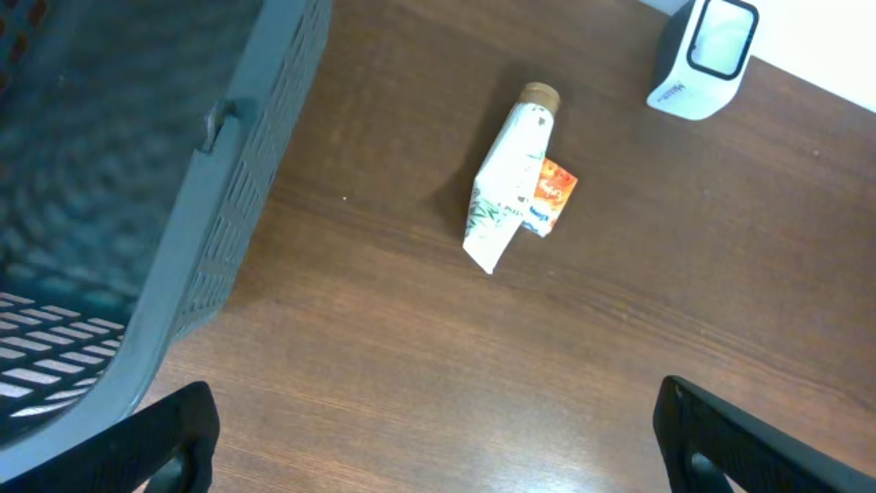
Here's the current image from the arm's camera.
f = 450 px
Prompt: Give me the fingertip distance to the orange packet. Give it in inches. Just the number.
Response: 17.4

